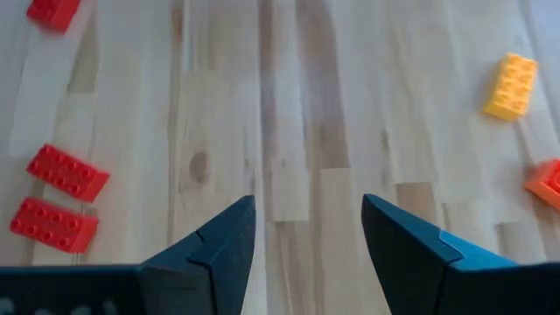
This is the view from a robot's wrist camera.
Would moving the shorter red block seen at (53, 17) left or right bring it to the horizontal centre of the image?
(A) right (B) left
A

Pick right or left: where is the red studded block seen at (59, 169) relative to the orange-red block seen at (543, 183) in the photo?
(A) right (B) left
B

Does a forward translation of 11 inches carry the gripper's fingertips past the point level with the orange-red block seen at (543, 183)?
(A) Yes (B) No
A

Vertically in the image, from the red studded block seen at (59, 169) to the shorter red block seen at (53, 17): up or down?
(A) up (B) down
A

